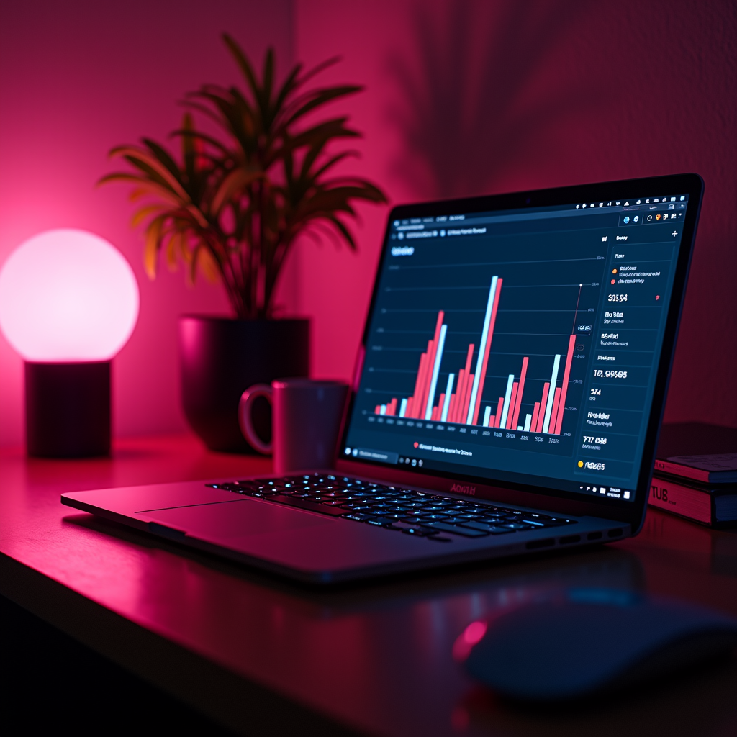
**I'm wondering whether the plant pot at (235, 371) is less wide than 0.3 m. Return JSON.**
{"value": true}

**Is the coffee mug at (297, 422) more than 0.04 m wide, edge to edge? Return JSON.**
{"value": true}

